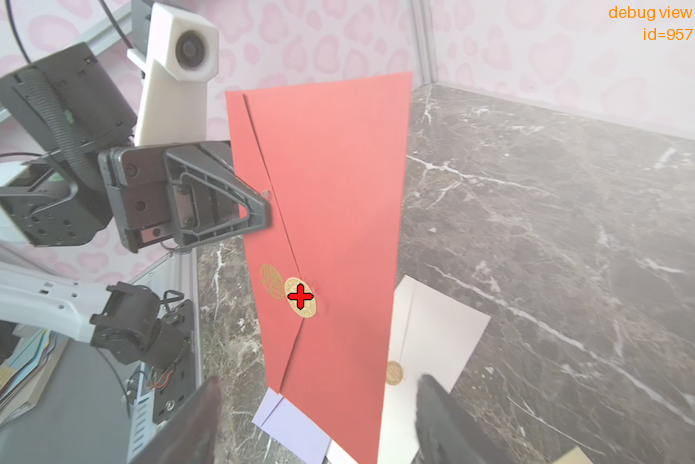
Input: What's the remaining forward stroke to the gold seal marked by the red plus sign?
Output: 2.7 inches
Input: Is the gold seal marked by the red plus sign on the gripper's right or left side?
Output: left
